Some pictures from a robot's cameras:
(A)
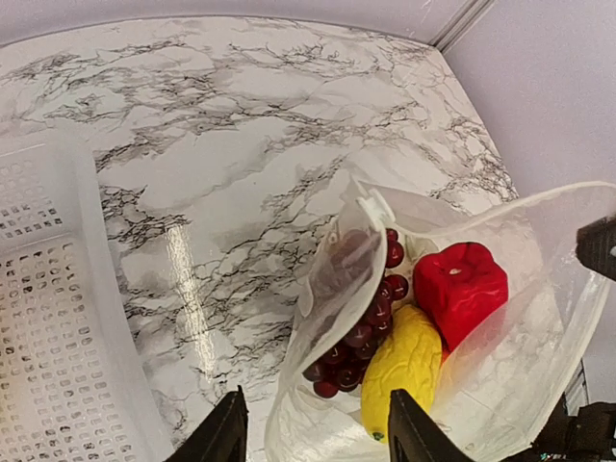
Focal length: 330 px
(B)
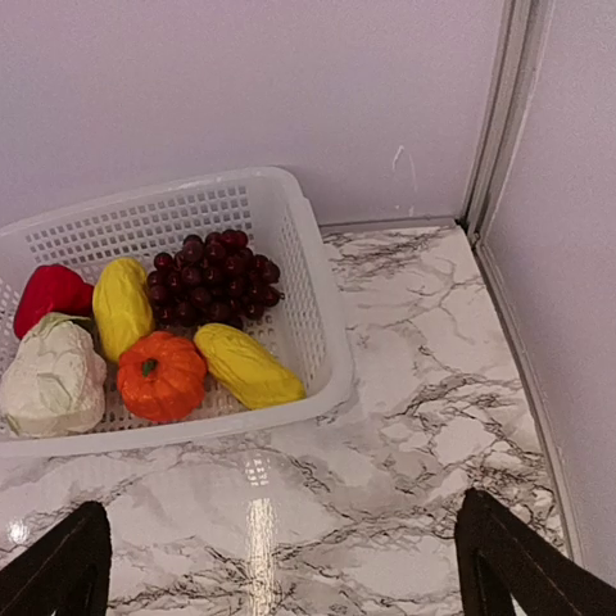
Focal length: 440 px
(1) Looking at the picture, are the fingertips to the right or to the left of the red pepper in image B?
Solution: right
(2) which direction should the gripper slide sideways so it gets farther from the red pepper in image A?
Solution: left
